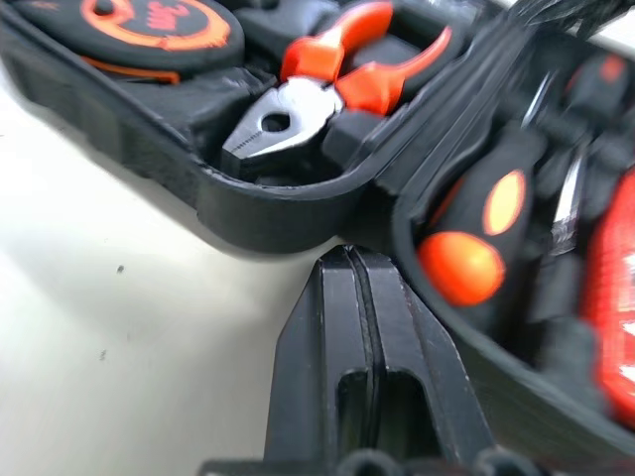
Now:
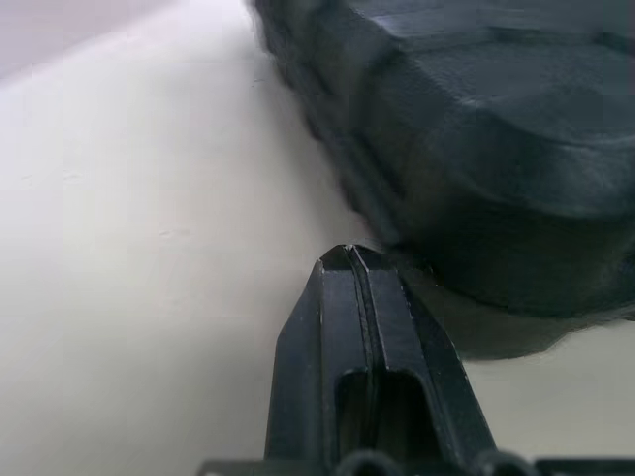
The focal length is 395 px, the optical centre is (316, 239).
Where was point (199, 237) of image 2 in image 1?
[123, 285]
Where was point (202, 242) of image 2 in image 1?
[125, 294]
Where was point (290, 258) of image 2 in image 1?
[239, 344]
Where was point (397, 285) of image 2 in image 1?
on the gripper
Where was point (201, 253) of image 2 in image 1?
[120, 312]
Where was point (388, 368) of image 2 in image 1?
on the gripper
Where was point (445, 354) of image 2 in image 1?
on the gripper
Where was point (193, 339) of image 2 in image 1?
[70, 462]
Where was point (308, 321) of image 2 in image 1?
on the gripper
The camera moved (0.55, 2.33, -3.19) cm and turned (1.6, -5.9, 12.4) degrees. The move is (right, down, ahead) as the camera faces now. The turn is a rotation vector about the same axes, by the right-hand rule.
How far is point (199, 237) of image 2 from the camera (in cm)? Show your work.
Match in image 1: (123, 285)
Lens distortion: small
Corrected for the turn = (123, 285) rotated by (-1.6, 5.9, -12.4) degrees = (185, 329)
Parallax in y = 329 - 237 = 92 px
Pixels from centre = 329 - 239 = 90 px
Depth = (focal length * move down - pixels from centre * move ahead) / parallax = (395 * 2.33 - 90 * (-3.19)) / 92 = (920.35 - (-287.1)) / 92 = 1207.45 / 92 = 13.1 cm
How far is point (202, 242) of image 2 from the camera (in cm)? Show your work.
Match in image 1: (125, 294)
Lens distortion: small
Corrected for the turn = (125, 294) rotated by (-1.6, 5.9, -12.4) degrees = (188, 337)
Parallax in y = 337 - 242 = 95 px
Pixels from centre = 337 - 239 = 98 px
Depth = (focal length * move down - pixels from centre * move ahead) / parallax = (395 * 2.33 - 98 * (-3.19)) / 95 = (920.35 - (-312.62)) / 95 = 1232.97 / 95 = 13.0 cm
